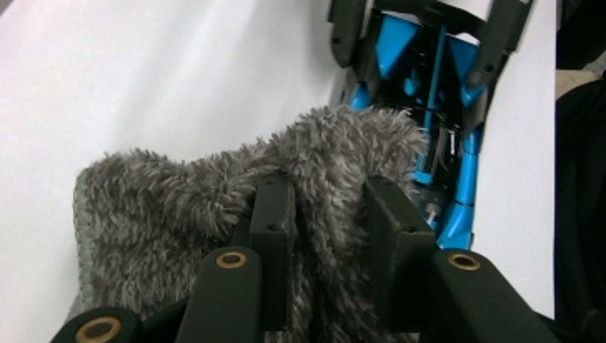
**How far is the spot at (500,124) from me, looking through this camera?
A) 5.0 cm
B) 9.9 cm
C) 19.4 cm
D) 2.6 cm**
C)

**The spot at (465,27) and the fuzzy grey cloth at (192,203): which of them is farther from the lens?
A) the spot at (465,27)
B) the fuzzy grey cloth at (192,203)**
A)

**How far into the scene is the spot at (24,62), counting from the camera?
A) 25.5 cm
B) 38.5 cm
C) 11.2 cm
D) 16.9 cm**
D)

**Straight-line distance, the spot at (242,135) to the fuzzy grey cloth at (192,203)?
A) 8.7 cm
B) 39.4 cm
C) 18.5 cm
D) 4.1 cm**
A)

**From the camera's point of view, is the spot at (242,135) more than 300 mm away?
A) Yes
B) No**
B)

